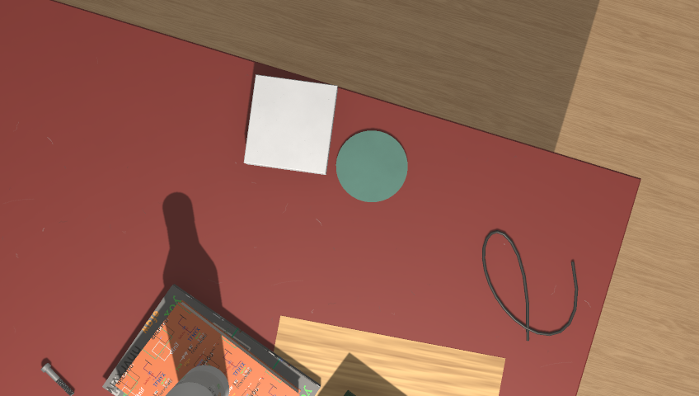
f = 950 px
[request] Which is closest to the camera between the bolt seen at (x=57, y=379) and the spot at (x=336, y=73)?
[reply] bolt seen at (x=57, y=379)
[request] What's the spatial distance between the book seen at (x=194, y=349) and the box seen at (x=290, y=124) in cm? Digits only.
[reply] 30.0
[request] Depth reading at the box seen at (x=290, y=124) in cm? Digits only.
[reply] 116.5
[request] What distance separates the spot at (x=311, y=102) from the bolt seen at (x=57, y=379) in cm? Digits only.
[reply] 47.3
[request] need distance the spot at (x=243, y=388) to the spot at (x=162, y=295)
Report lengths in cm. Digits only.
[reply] 16.0
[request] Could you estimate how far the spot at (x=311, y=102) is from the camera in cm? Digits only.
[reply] 116.6
